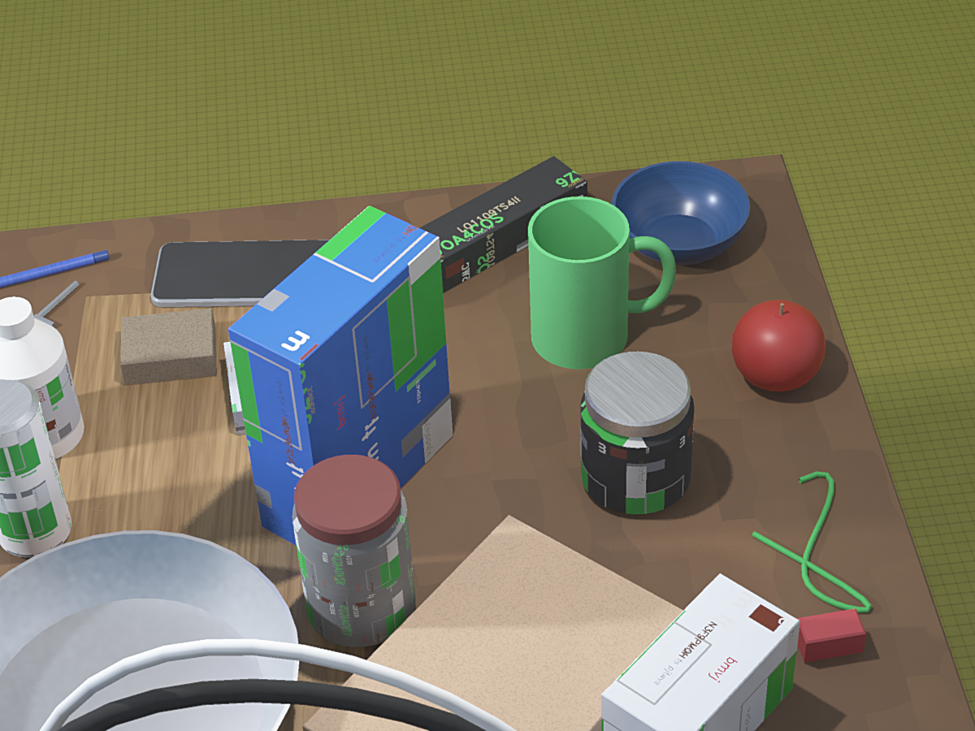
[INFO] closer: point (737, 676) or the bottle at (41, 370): point (737, 676)
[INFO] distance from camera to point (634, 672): 1.29 m
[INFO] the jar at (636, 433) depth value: 1.42 m
